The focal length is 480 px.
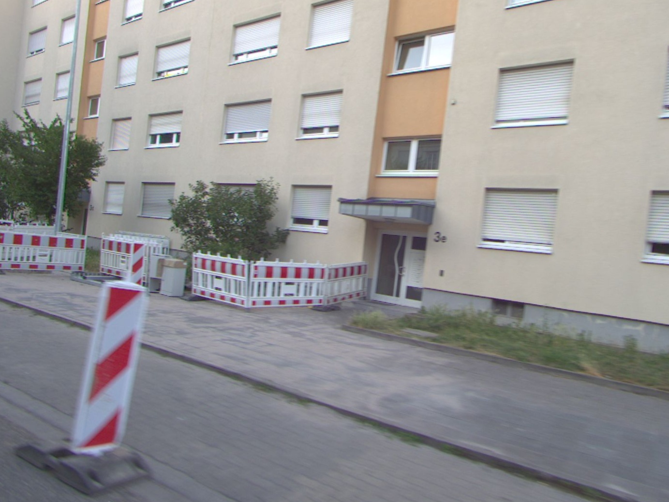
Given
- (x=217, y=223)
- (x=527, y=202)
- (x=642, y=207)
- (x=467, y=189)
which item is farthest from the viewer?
(x=217, y=223)

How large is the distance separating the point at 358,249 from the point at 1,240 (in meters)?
9.03

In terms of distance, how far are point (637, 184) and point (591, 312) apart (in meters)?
2.66

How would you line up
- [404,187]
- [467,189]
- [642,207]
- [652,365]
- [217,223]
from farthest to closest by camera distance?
[217,223]
[404,187]
[467,189]
[642,207]
[652,365]

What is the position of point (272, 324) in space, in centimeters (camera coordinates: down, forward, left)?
(137, 927, 118)

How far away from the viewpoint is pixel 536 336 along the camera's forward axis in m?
9.00

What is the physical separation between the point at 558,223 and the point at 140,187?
1712cm

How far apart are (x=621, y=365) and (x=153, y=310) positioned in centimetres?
841

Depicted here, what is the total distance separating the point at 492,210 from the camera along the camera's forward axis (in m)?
11.3

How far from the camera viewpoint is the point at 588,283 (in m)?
9.65

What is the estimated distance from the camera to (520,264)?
1058 centimetres

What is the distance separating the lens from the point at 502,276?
10.8 metres

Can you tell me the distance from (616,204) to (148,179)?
57.7 feet

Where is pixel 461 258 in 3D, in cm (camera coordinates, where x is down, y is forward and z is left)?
(18, 1152, -313)

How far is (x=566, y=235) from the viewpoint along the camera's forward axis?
9.99 metres

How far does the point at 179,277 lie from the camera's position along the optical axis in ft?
39.3

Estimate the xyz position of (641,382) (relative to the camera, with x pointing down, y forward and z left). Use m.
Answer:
(1.84, 6.56, -4.48)

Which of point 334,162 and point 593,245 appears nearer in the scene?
point 593,245

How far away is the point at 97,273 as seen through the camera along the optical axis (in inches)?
579

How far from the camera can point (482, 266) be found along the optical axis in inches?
441

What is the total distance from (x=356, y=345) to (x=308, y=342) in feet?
2.72

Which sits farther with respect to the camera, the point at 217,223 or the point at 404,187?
the point at 217,223

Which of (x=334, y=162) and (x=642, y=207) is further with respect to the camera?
(x=334, y=162)
